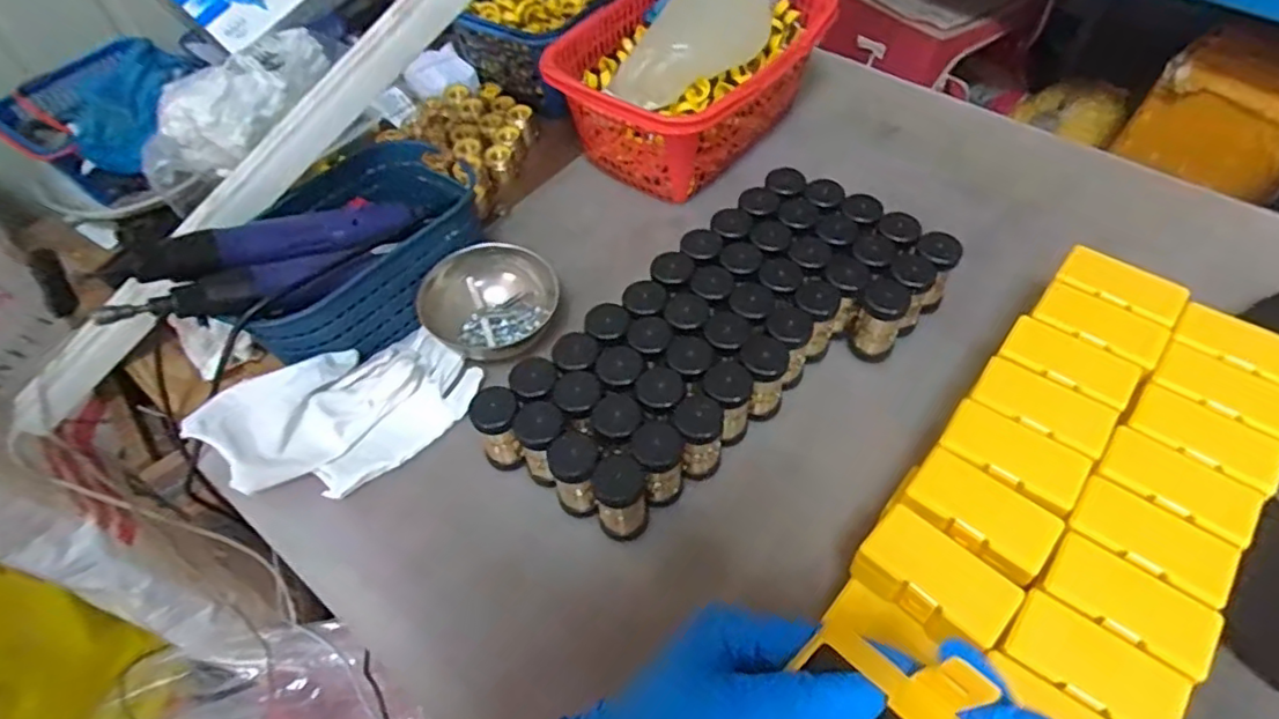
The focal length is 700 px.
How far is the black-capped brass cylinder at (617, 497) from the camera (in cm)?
48.0
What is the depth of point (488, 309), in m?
0.565
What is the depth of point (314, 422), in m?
0.500
